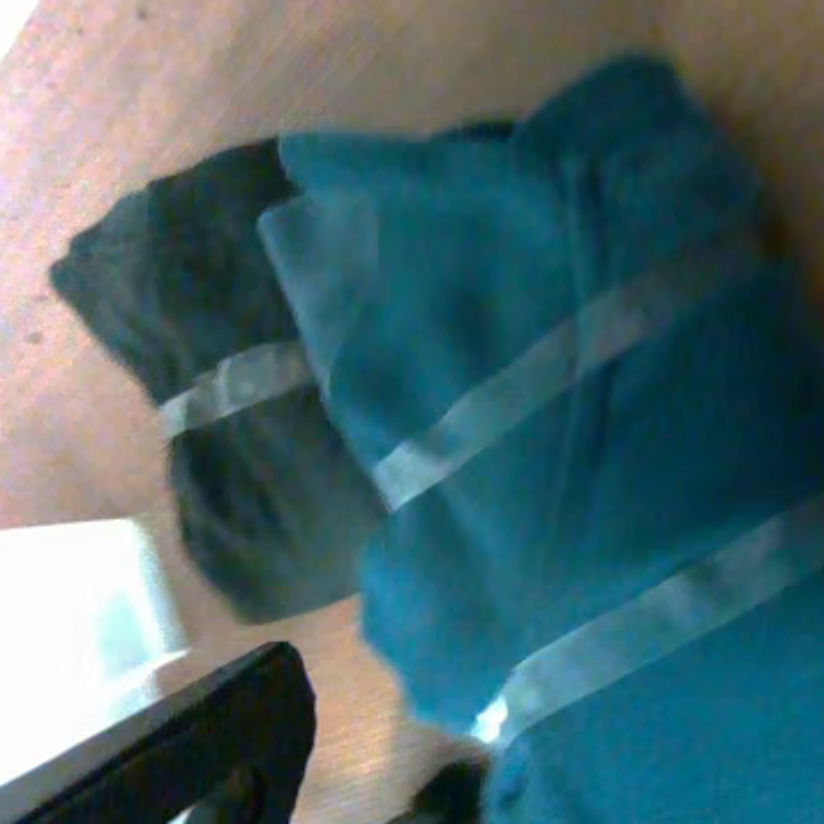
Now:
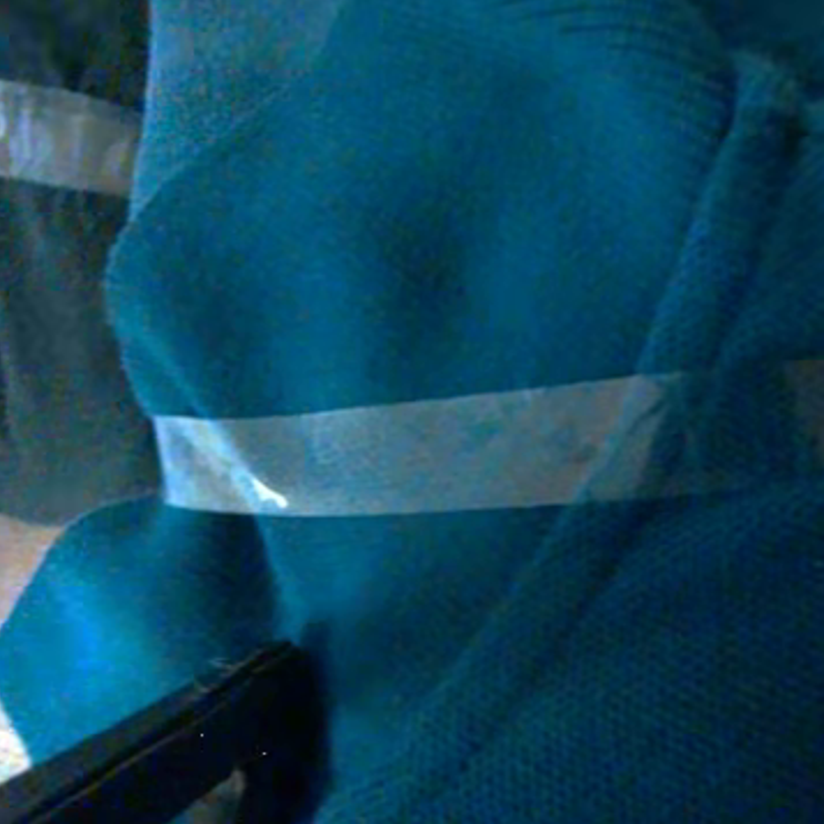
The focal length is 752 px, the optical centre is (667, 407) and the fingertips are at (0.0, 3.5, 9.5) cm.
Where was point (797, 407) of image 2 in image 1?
[648, 295]
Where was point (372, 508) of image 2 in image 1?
[490, 439]
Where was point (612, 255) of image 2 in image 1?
[544, 267]
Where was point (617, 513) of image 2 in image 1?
[599, 375]
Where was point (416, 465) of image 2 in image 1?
[501, 408]
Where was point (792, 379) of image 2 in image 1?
[642, 284]
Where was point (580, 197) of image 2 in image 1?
[523, 250]
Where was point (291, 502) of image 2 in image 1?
[453, 462]
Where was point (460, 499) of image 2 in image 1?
[527, 411]
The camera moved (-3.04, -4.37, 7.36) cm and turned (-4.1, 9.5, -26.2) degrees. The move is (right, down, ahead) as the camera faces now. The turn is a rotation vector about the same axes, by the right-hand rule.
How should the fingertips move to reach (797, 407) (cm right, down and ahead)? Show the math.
Match in image 1: (648, 295)
Lens distortion: small
Without the rotation = (648, 295) rotated by (4.1, -9.5, 26.2) degrees = (590, 214)
Shift in x = 590 - 797 = -207 px
Pixels from centre = 590 - 667 = -77 px
Depth = (focal length * move right - pixels from centre * move ahead) / shift = (752 * (-3.04) - (-77) * 7.36) / (-207) = (-2286.08 - (-566.72)) / (-207) = -1719.36 / (-207) = 8.3 cm
Right of the camera = (x - centre x) * depth / focal length = (797 - 667) * 8.3 / 752 = 1.4 cm
Down from the camera = (y - centre y) * depth / focal length = (407 - 407) * 8.3 / 752 = 0.0 cm
Offset = (right, down, depth) - fingertips = (1.4, 0.0, 8.3) - (0.0, 3.5, 9.5) = (1.4, -3.5, -1.2) cm
Between the fingers? no
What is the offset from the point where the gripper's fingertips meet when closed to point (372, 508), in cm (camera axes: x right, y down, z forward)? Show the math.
Match in image 1: (490, 439)
Lens distortion: small
Without the rotation = (490, 439) rotated by (4.1, -9.5, 26.2) degrees = (372, 272)
Shift in y = 272 - 508 = -236 px
Pixels from centre = 272 - 407 = -135 px
Depth = (focal length * move down - pixels from centre * move ahead) / shift = (752 * (-4.37) - (-135) * 7.36) / (-236) = (-3286.24 - (-993.6)) / (-236) = -2292.64 / (-236) = 9.7 cm
Right of the camera = (x - centre x) * depth / focal length = (372 - 667) * 9.7 / 752 = -3.8 cm
Down from the camera = (y - centre y) * depth / focal length = (508 - 407) * 9.7 / 752 = 1.3 cm
Offset = (right, down, depth) - fingertips = (-3.8, 1.3, 9.7) - (0.0, 3.5, 9.5) = (-3.8, -2.2, 0.2) cm
Between the fingers? no
